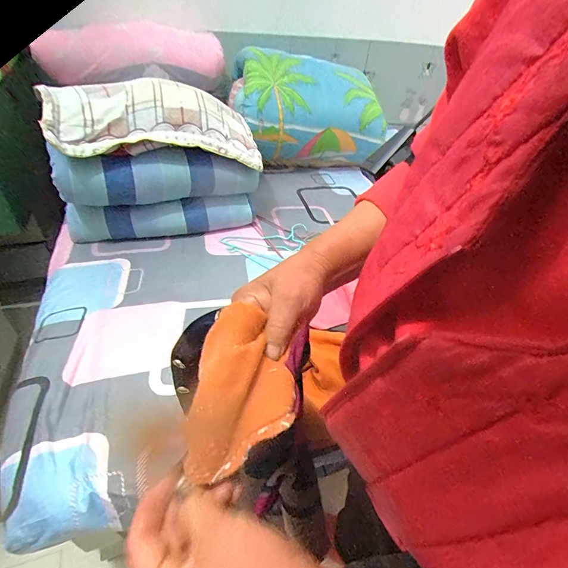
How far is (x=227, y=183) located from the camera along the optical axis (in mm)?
1108

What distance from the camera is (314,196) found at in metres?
1.482

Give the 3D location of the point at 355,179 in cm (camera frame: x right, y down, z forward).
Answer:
(32.2, -47.3, 153.7)

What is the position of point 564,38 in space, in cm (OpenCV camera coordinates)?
(12.1, -10.5, 14.6)

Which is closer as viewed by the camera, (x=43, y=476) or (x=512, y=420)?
(x=512, y=420)

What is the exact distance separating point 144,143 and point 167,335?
531 mm

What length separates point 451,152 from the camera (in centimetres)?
19.1

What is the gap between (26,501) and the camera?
58.2 centimetres

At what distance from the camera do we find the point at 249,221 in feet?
4.078

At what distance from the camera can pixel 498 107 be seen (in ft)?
0.547

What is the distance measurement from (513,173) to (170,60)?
1.660 meters

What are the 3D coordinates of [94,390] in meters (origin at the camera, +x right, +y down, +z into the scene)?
(-0.414, 0.232, 0.742)

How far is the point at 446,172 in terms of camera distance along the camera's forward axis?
0.627 ft

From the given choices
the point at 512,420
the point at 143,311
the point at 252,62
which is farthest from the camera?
the point at 252,62

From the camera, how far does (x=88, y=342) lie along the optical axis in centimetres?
81.7

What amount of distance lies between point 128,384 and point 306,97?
3.988 feet

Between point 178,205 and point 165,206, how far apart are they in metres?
0.039

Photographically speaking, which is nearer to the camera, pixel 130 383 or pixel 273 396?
pixel 273 396

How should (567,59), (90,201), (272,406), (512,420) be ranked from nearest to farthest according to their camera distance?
(512,420) < (567,59) < (272,406) < (90,201)

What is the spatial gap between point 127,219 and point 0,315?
567mm

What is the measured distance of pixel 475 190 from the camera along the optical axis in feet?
0.552

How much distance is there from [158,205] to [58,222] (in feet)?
2.196
